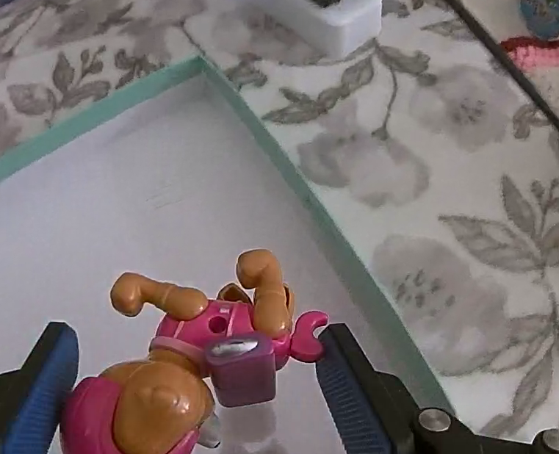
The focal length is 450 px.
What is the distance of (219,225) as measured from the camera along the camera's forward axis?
0.218 m

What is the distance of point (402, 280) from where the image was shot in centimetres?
20.4

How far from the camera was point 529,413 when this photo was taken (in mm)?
173

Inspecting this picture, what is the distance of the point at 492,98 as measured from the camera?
0.250 m

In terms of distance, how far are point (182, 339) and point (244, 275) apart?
2.6 cm

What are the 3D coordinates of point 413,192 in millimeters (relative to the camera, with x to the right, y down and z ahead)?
(69, -17, 224)

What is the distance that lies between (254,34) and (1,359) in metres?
0.250

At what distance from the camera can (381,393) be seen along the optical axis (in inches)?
3.47

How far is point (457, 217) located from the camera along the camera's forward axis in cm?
21.7

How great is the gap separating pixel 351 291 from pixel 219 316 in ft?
0.313

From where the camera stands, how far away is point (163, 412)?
88 millimetres

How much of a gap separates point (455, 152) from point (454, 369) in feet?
0.377

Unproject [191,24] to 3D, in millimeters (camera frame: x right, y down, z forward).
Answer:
(-58, -142, 290)

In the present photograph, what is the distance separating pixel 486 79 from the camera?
25.8 centimetres

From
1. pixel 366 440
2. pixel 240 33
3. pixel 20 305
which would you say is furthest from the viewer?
pixel 240 33

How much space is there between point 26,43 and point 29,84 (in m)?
0.056

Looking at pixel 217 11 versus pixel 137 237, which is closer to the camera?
pixel 137 237

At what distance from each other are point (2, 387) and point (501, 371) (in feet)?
0.636

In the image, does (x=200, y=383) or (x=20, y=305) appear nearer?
(x=200, y=383)

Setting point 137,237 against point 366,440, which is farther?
point 137,237

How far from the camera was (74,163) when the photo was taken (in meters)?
0.238

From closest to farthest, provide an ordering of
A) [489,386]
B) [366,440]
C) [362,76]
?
[366,440] < [489,386] < [362,76]

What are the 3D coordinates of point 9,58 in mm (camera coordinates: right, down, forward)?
(-212, -137, 297)
